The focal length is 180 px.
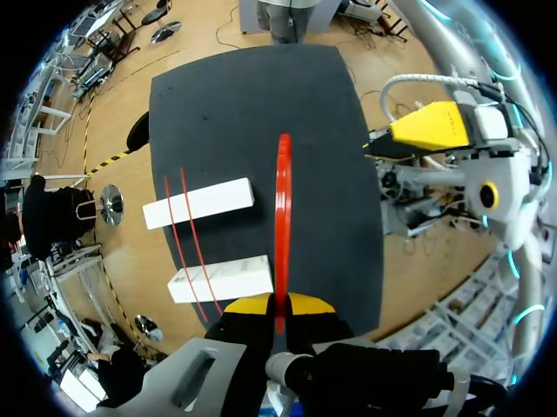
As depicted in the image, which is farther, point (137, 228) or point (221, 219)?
point (137, 228)

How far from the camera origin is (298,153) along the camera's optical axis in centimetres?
49.9

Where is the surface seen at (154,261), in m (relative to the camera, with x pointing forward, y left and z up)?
(1.253, 1.086, -0.400)

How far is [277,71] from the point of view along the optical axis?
452 millimetres

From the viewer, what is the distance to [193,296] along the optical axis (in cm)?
40.7

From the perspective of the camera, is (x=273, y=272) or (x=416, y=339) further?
(x=416, y=339)

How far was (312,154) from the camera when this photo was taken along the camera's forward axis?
503 millimetres

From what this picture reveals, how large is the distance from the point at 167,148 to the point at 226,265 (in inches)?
15.46

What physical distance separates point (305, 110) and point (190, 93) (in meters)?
0.37

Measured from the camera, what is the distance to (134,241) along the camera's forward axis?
1.21 m

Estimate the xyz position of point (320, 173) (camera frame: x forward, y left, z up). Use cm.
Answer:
(51.4, -10.9, 12.0)

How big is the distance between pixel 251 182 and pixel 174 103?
37.4 centimetres

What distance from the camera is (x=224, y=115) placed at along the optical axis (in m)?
0.46

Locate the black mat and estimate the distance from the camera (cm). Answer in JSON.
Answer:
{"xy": [262, 104], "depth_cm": 46.6}

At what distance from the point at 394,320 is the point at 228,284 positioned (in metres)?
2.23

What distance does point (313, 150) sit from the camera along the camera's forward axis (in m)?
0.50

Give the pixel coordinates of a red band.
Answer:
(283, 218)

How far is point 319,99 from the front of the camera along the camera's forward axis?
0.48 m

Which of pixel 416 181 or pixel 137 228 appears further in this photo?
pixel 137 228
